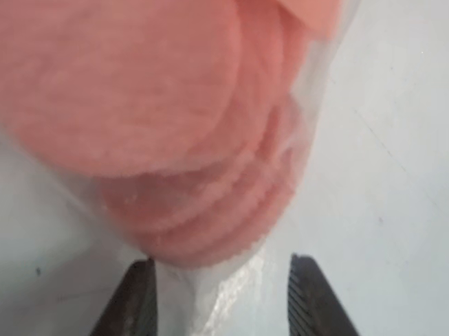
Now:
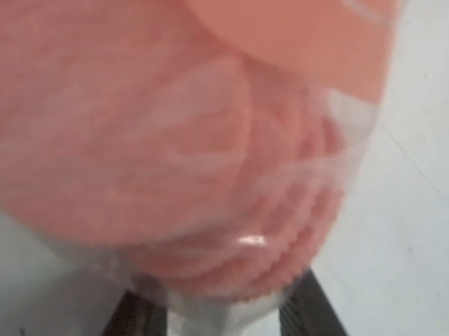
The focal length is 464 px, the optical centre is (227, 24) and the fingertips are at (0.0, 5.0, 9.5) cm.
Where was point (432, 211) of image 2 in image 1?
[399, 187]
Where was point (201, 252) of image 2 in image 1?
[183, 198]
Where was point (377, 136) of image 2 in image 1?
[350, 117]
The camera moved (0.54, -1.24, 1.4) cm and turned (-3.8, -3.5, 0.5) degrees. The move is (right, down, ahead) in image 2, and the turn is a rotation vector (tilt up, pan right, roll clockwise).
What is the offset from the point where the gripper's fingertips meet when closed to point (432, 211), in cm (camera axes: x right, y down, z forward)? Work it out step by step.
In image 1: (399, 187)
Lens distortion: small
Without the rotation = (399, 187) rotated by (3.8, 3.5, -0.5) degrees = (429, 155)
Shift in y = 155 - 211 = -56 px
Pixels from centre = 155 - 24 = 131 px
Depth = (focal length * move down - pixels from centre * move ahead) / shift = (464 * (-1.24) - 131 * 1.4) / (-56) = (-575.36 - 183.4) / (-56) = -758.76 / (-56) = 13.5 cm
Right of the camera: about 6.0 cm
Down from the camera: about 5.1 cm
From the fingertips = (right, down, depth) - fingertips = (6.0, 5.1, 13.5) - (0.0, 5.0, 9.5) = (6.0, 0.1, 4.0) cm
Between the fingers? no
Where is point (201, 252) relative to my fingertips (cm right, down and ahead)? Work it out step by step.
In image 1: (183, 198)
Lens distortion: small
Without the rotation = (183, 198) rotated by (3.8, 3.5, -0.5) degrees = (213, 163)
Shift in y = 163 - 252 = -89 px
Pixels from centre = 163 - 24 = 139 px
Depth = (focal length * move down - pixels from centre * move ahead) / shift = (464 * (-1.24) - 139 * 1.4) / (-89) = (-575.36 - 194.6) / (-89) = -769.96 / (-89) = 8.7 cm
Right of the camera: about -0.5 cm
Down from the camera: about 4.0 cm
From the fingertips = (right, down, depth) - fingertips = (-0.5, 4.0, 8.7) - (0.0, 5.0, 9.5) = (-0.5, -1.0, -0.8) cm
Between the fingers? maybe
